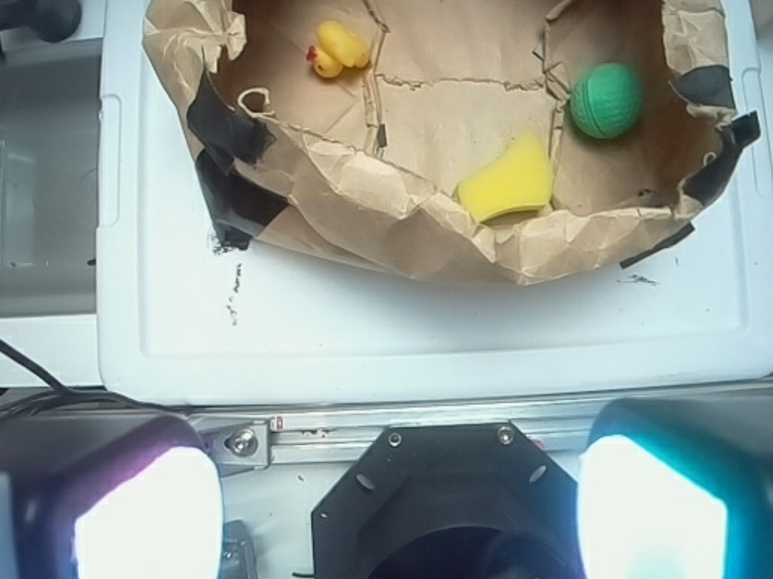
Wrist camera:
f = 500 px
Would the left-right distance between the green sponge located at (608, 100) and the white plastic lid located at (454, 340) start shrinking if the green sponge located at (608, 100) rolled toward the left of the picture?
yes
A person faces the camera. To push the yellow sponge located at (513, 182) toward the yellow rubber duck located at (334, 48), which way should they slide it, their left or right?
right
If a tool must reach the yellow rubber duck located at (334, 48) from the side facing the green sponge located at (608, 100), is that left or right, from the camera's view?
right
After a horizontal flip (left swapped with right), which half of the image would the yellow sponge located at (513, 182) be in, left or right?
left
